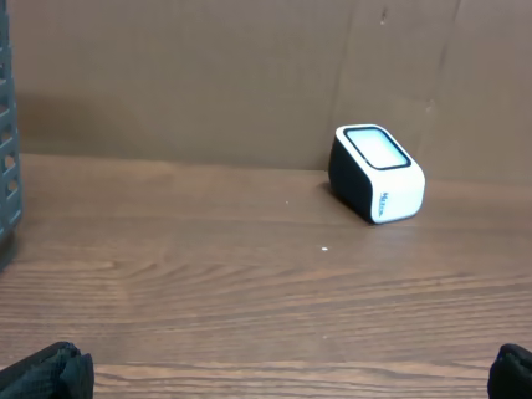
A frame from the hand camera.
Q: What about the scanner located at 377,189, within 61 cm of the jaw tips?
[1] Yes
[2] No
A: 1
